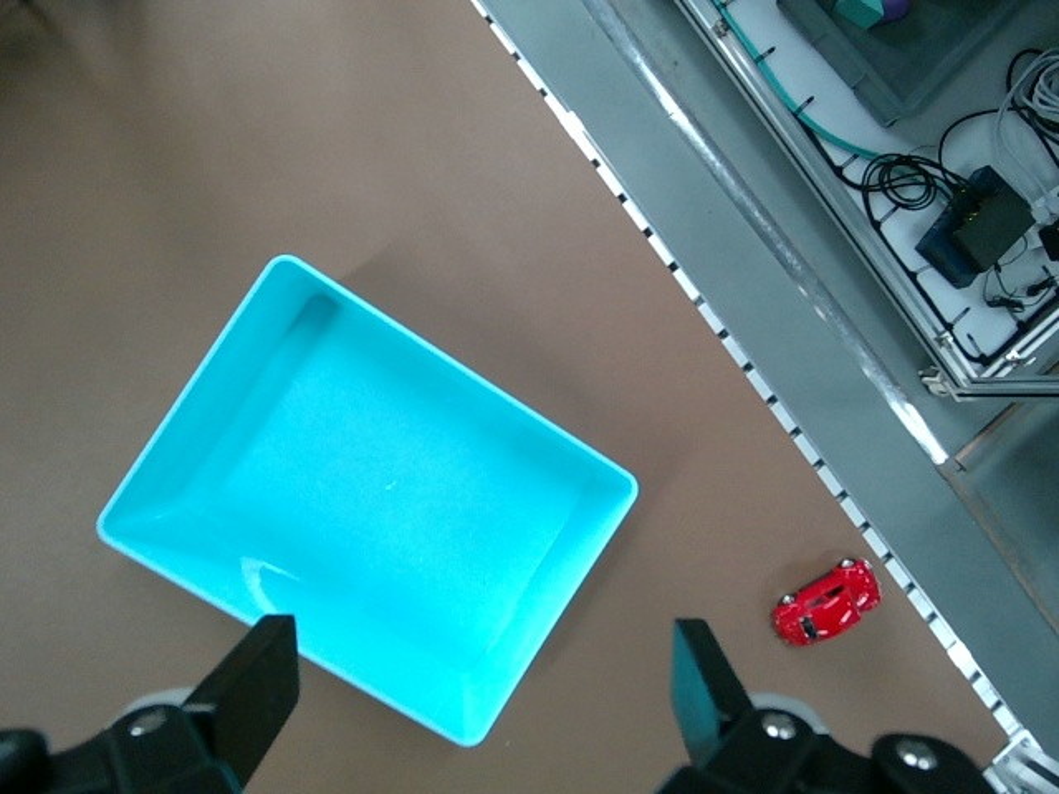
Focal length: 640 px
Q: Say someone nudges the toy straight away from the middle of the picture. Would it slide right or left?
A: right
Q: If you ran np.flipud on the photo, which side would the toy appear on, left or right?
A: right
